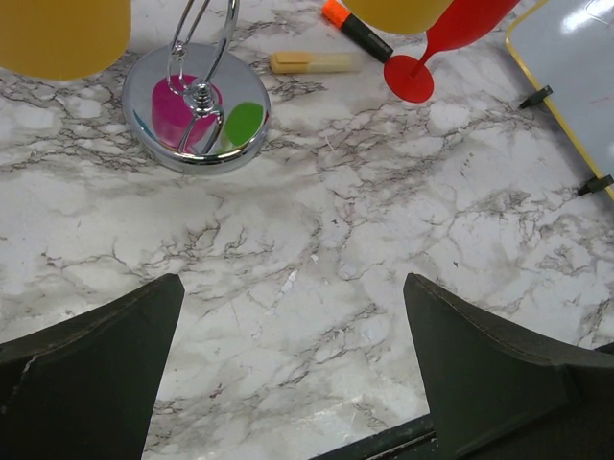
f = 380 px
To line up with the marble, the gripper must shift right.
The lateral offset of the marker at 355,29 from the gripper fingertips is 6.5 cm right.
In this image, the depth of the marker at 355,29 is roughly 47.6 cm.
